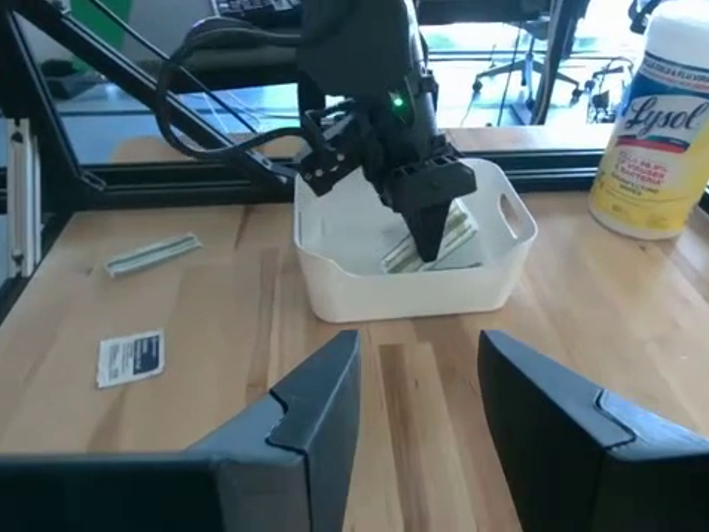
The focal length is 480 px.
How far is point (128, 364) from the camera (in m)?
0.38
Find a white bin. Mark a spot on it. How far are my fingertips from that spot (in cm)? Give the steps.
Where the fingertips would meet: pixel (428, 349), depth ≈ 10.9 cm
White bin: pixel (344, 287), depth ≈ 37.9 cm
Ahead = object depth - fingertip depth = 37.9 - 10.9 = 27.0 cm
Right of the fingertips ≈ -4.0 cm
Down from the fingertips ≈ -0.3 cm
Straight-line distance = sqrt(ahead^2 + right^2 + down^2) = sqrt(27.0^2 + (-4.0)^2 + (-0.3)^2) = 27.3 cm
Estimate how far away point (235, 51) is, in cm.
77.5
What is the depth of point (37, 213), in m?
0.47
